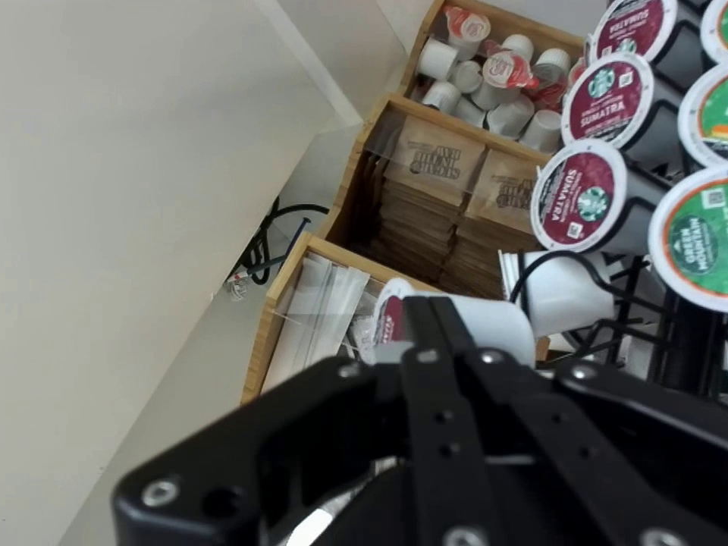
**Question:** How far away from the viewer does the wooden organizer @ (359,261) sit? No need to be exact.
**Answer:** ~36 cm

**Question:** Checking: how far is the point at (317,40) from my camera right now? No need to be exact.
**Answer:** ~47 cm

**Question:** Quick check: how far is the point at (494,97) from the wooden organizer @ (359,261)? No need to be exact.
**Answer:** ~23 cm

**Question:** Tell me the distance from the camera to the point at (452,206). No need to be exact.
**Answer:** ~43 cm

**Question:** Can you tell how far the point at (682,414) is from the camera? No need to be exact.
**Answer:** ~11 cm

**Question:** Has the point at (111,162) got more than 20 cm of space between it and the camera? (Y/N)
**Answer:** Y

**Question:** Find the depth of the point at (130,199). No need to be exact.
**Answer:** ~37 cm

